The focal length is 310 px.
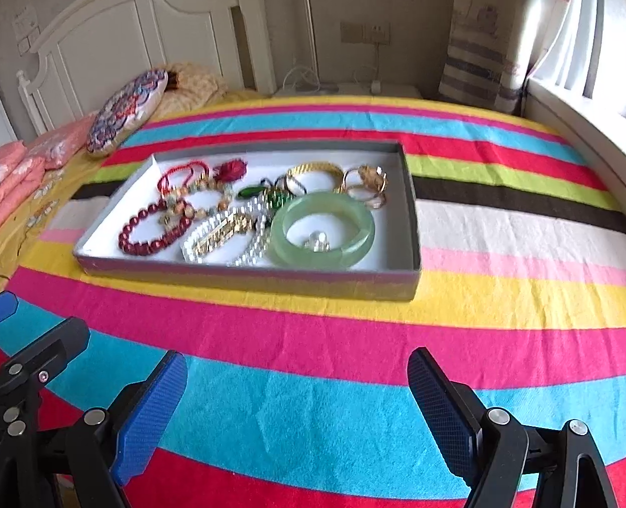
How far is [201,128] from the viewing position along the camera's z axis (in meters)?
0.452

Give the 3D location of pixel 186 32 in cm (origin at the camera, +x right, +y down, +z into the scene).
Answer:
(-47.1, -86.7, 88.9)

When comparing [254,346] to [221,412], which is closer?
[221,412]

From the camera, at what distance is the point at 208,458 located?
13.6 centimetres

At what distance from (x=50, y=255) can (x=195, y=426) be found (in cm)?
30.0

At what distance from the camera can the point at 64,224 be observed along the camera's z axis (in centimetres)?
31.6

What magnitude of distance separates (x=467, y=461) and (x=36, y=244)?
1.608 ft

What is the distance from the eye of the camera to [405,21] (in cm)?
81.3

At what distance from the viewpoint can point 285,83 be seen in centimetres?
104.2

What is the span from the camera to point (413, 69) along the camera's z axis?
0.943 metres

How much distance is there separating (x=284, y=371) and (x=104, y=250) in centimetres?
21.7

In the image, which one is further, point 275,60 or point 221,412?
point 275,60

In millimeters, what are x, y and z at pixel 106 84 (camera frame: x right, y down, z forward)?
(-948, -822, 1043)

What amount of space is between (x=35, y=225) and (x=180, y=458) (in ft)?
3.015

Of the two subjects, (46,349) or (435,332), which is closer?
(46,349)

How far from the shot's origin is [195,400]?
16.1cm

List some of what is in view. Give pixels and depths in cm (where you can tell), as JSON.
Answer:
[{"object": "gold bracelet", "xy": [314, 167]}, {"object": "white headboard", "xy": [156, 17]}, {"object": "clear crystal bracelet", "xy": [216, 237]}, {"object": "shallow grey tray", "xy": [246, 282], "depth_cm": 20.5}, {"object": "striped blanket", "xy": [496, 242], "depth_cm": 22.8}, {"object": "dark red bead bracelet", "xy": [124, 237]}]

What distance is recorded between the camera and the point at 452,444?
6.8 cm
